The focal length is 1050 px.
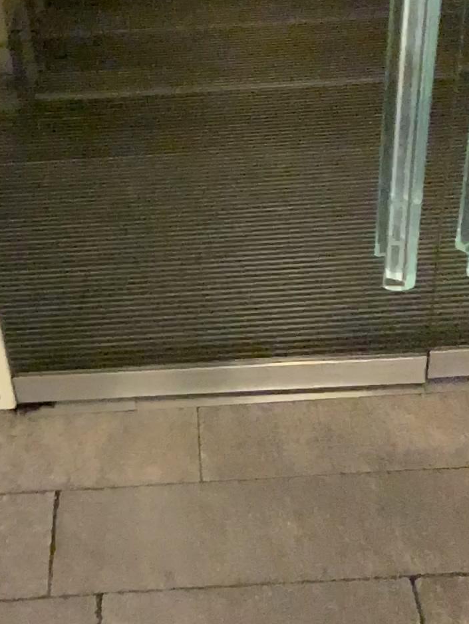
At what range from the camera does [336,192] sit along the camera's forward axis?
4.11m

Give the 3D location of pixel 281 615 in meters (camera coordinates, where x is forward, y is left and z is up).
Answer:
(2.54, -0.11, -0.73)

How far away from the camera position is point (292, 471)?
2.93 m

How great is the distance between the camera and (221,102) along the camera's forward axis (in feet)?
15.6

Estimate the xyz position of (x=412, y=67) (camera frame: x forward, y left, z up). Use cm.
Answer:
(264, -44, 61)

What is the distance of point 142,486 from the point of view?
2882 millimetres

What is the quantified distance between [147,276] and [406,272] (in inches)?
42.9

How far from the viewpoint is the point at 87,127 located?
458 centimetres

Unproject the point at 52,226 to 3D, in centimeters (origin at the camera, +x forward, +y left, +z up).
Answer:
(402, 70, 33)

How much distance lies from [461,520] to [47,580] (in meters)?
1.08

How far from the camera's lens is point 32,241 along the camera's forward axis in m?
3.93

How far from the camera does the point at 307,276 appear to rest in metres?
3.64

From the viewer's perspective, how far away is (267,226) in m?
3.92

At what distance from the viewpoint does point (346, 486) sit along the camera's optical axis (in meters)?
2.88
